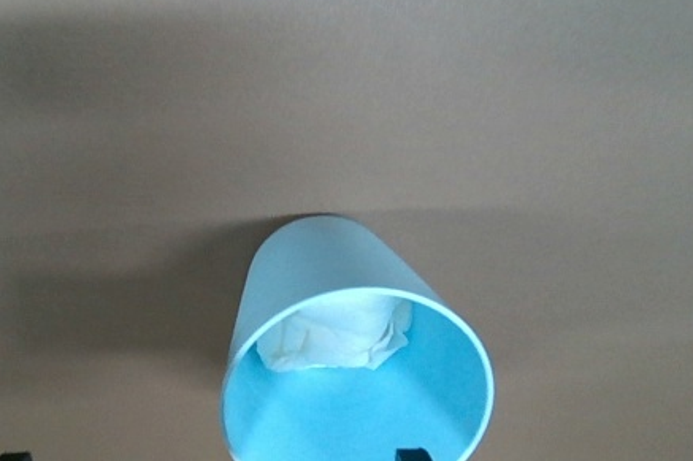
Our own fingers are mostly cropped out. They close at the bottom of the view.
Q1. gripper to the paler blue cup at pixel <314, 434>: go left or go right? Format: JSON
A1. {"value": "right"}

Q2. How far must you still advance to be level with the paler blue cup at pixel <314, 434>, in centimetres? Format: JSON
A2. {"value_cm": 4.5}

